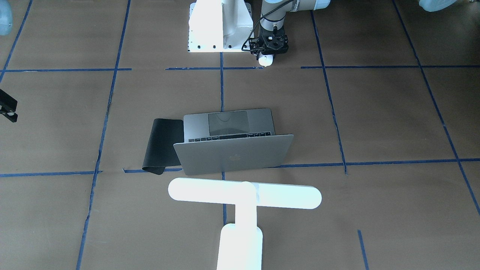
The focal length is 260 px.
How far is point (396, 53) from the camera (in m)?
1.07
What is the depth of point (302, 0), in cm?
72.5
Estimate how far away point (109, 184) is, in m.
0.80
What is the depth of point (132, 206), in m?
0.78
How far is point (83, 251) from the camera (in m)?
0.72
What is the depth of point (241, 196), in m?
0.46
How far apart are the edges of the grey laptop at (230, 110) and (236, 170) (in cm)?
21.6
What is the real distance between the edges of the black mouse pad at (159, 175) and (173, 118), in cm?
19.9
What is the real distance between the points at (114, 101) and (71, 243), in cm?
46.6
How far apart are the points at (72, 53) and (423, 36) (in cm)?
144.3
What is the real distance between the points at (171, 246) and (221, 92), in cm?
54.2
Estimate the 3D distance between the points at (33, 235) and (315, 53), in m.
1.13
